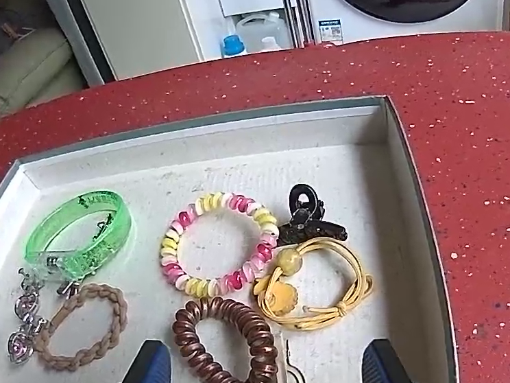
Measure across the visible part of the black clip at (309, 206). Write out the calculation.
Actual span ≈ 2.8 cm
Endpoints: (308, 185), (312, 237)
Apparent span = √((312 - 308)² + (237 - 185)²) = 52 px
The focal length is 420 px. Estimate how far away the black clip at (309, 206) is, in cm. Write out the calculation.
Distance from the camera = focal length × actual span / apparent span = 420 × 2.8 / 52 = 22.6 cm
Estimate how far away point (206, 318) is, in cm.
20.8
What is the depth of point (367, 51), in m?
0.358
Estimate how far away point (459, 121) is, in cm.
26.9
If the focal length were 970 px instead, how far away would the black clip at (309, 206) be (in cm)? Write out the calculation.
Distance from the camera = focal length × actual span / apparent span = 970 × 2.8 / 52 = 52.2 cm
